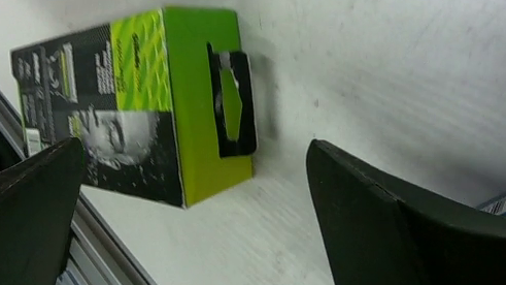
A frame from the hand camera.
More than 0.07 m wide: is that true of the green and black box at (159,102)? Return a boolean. True
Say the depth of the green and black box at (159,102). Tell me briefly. Roughly 0.199 m.
